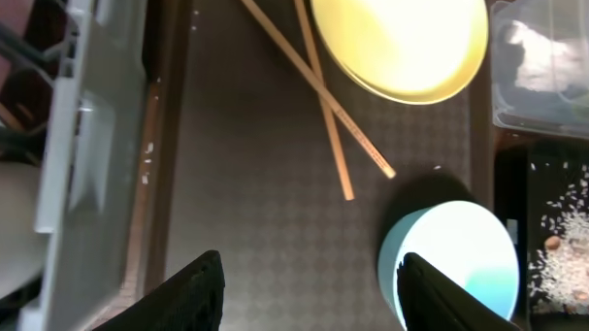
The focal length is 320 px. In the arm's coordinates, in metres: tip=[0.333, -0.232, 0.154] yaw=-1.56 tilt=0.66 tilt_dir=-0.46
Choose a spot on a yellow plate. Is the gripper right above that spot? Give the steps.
Yellow plate: at (403, 29)
Where the gripper would land: (243, 223)
Gap right in the picture ≈ 0.144 m
Gap up in the picture ≈ 0.180 m
Picture right, in the arm's axes = (cos(yaw), sin(yaw)) = (cos(-1.56), sin(-1.56)) = (0.011, -1.000)
Picture up, in the arm's axes = (-sin(yaw), cos(yaw)) = (1.000, 0.011)
Move = gap right * picture right + gap up * picture up = 0.144 * (0.011, -1.000) + 0.180 * (1.000, 0.011) = (0.182, -0.142) m
New position = tip + move = (0.333, -0.232) + (0.182, -0.142) = (0.515, -0.374) m
Distance to move = sqrt(0.182^2 + (-0.142)^2) = 0.231 m
Lined up (within 0.02 m)? 0.231 >= 0.02, so no
